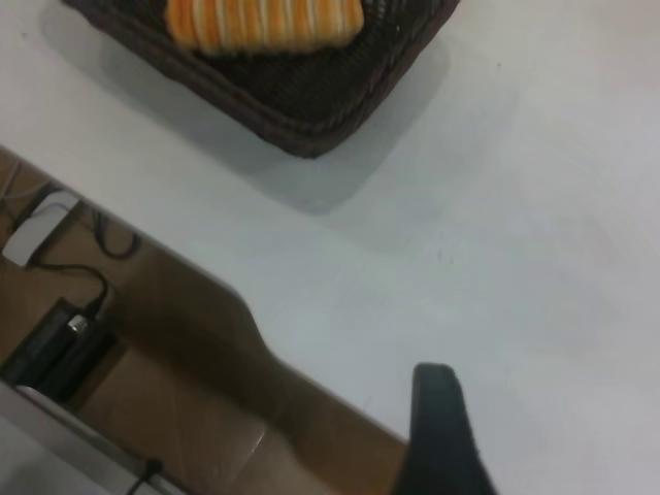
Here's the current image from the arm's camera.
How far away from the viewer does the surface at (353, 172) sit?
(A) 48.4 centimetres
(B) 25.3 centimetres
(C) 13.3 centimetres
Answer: (A) 48.4 centimetres
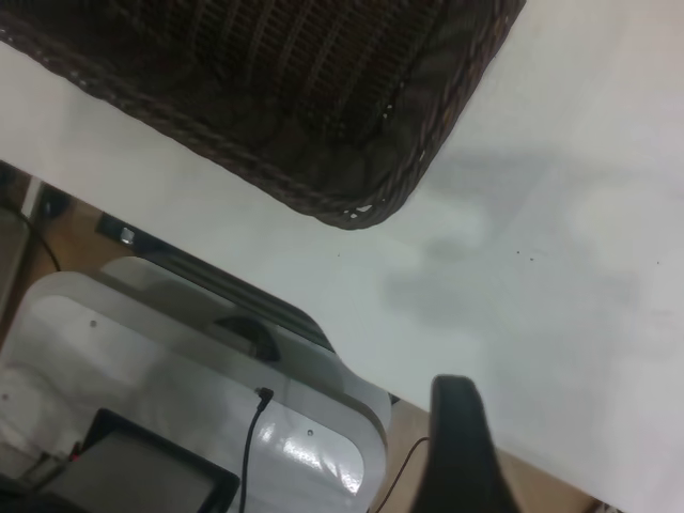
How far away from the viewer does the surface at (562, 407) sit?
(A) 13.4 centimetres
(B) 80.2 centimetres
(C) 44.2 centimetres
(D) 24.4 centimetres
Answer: (C) 44.2 centimetres
